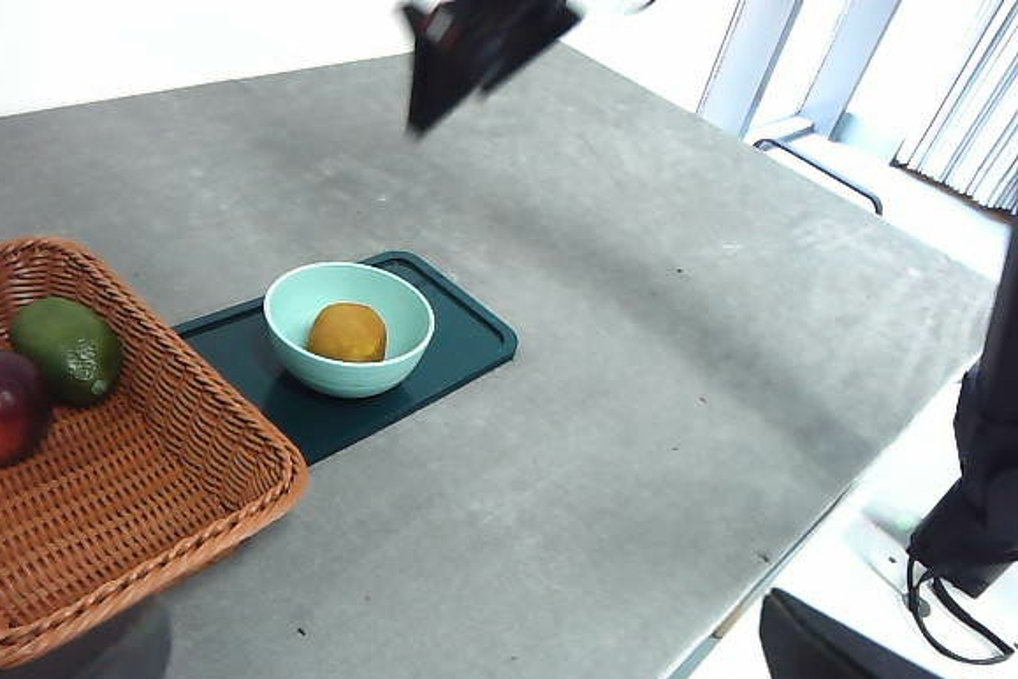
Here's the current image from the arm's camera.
Query: For my lab report, what is the width of the orange-brown oval fruit at (347, 333)?
Result: ~5.4 cm
